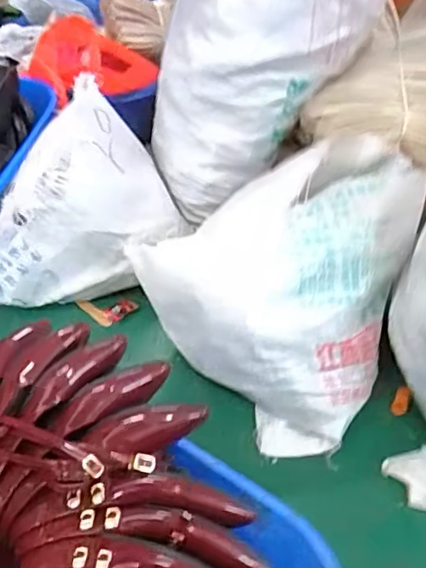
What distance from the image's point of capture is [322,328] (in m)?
0.735

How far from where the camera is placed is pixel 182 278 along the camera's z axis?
2.371 feet

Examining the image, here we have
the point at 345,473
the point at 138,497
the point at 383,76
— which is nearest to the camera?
the point at 138,497

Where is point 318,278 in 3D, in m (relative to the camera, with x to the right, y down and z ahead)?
(0.135, -0.007, 0.726)

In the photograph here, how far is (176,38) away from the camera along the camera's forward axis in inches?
38.94

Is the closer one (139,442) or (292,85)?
(139,442)

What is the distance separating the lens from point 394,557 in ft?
2.255

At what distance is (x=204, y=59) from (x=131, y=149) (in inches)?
9.41

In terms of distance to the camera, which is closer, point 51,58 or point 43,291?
point 43,291

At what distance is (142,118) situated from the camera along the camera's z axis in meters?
1.137

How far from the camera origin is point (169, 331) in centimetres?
83.0

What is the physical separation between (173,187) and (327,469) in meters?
0.576

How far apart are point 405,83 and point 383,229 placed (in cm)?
24.7

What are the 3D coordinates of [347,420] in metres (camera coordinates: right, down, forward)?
(0.179, 0.183, 0.751)

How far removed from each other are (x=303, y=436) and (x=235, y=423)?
10.2cm

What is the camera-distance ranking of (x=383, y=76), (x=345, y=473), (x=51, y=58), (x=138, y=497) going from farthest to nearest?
1. (x=51, y=58)
2. (x=383, y=76)
3. (x=345, y=473)
4. (x=138, y=497)

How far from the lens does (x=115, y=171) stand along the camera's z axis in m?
0.960

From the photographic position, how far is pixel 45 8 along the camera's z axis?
1521mm

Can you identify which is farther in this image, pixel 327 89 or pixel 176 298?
pixel 327 89

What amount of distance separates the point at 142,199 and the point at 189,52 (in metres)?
0.249

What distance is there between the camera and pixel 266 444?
0.774 metres

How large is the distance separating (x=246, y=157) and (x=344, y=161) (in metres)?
0.175

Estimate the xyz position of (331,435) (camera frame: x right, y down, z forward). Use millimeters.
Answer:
(158, 202, 750)
